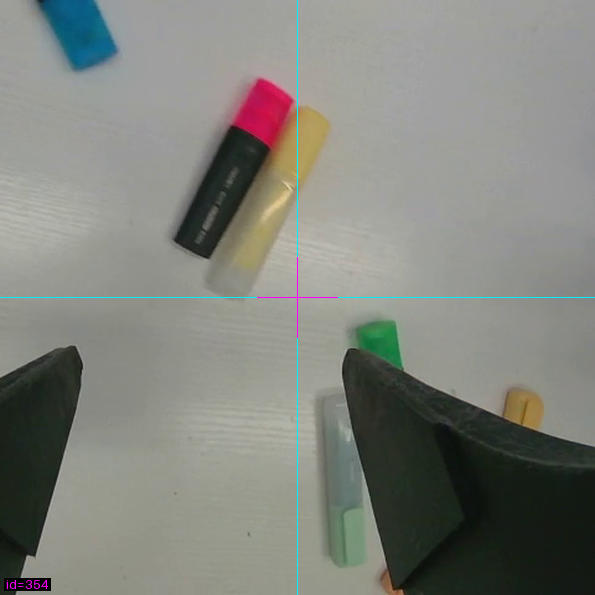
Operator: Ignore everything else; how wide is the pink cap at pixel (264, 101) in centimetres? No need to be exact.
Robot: 3cm
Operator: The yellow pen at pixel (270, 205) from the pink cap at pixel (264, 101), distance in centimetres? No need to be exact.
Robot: 6cm
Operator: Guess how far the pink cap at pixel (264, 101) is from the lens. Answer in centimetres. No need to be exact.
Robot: 27cm
